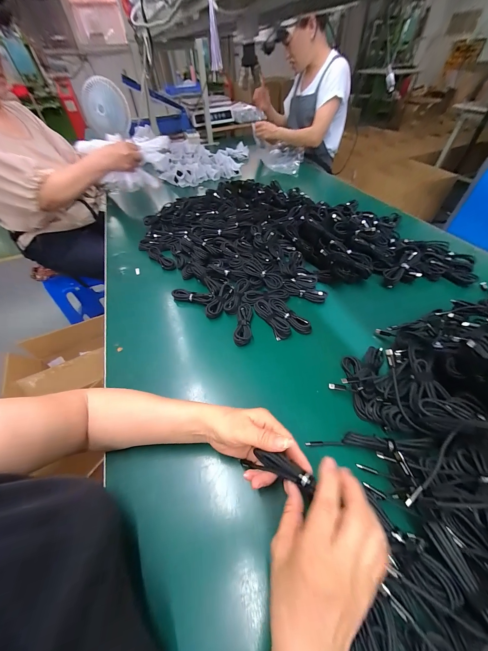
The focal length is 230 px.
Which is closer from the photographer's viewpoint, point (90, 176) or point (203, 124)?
point (90, 176)

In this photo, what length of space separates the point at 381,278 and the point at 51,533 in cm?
70.0

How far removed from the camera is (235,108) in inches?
63.23

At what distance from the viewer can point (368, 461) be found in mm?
327

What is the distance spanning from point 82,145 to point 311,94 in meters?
1.097

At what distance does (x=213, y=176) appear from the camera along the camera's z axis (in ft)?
3.625

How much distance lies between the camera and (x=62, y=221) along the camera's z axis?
32.51 inches

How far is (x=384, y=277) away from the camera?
0.566m

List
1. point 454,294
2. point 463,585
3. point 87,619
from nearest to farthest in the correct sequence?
1. point 87,619
2. point 463,585
3. point 454,294

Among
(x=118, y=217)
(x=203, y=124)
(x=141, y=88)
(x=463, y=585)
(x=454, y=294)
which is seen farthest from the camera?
(x=203, y=124)

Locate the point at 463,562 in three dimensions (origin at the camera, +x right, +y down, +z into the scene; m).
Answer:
(0.215, 0.232, 0.222)

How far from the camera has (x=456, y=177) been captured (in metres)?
1.830

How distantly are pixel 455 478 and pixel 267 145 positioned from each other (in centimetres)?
160.1

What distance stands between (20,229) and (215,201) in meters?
0.701

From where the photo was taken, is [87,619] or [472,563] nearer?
[87,619]

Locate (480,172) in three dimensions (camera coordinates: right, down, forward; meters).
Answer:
(1.695, -1.098, 1.624)

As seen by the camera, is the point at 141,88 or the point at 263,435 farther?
the point at 141,88

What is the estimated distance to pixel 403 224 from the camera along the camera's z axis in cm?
72.0

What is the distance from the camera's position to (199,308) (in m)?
0.560

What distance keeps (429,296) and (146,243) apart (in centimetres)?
78.2

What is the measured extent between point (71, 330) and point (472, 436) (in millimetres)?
1256

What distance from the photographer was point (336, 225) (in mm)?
611

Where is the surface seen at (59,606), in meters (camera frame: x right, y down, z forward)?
(-0.135, 0.206, 0.167)
